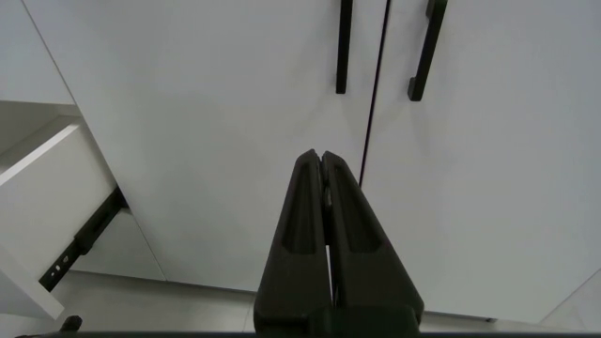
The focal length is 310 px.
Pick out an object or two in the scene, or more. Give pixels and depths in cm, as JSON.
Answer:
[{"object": "white cabinet doors", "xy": [376, 141], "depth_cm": 39.6}]

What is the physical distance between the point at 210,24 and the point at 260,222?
0.312 meters

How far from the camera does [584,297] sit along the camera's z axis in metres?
0.569

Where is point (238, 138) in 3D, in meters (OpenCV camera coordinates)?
(-0.081, -0.044, 0.413)

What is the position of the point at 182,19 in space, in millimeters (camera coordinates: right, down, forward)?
(-123, -162, 322)

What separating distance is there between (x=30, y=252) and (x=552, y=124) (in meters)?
0.669

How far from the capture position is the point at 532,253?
50.6cm

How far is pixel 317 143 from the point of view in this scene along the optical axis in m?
0.403

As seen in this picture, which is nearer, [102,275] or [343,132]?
[343,132]

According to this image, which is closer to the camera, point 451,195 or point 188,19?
point 188,19

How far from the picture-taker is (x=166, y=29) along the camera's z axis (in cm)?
33.2

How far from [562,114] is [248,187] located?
41.3 cm

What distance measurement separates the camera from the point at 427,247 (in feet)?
1.690

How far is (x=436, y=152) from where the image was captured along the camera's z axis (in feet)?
1.304

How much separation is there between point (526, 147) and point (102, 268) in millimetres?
813

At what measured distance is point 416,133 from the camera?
15.10 inches

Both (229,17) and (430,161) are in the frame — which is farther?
(430,161)

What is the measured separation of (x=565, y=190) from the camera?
1.369ft
